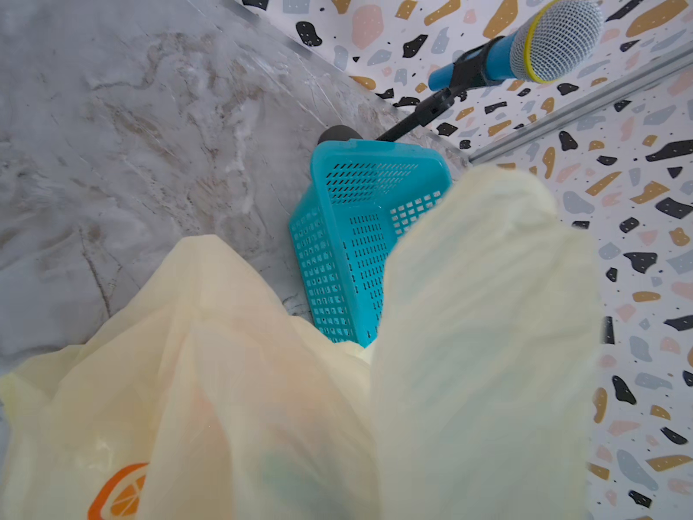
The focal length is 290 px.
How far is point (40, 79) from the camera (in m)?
0.235
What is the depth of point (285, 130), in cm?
38.2
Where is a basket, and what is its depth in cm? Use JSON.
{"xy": [379, 183], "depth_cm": 39.3}
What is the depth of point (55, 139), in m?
0.234
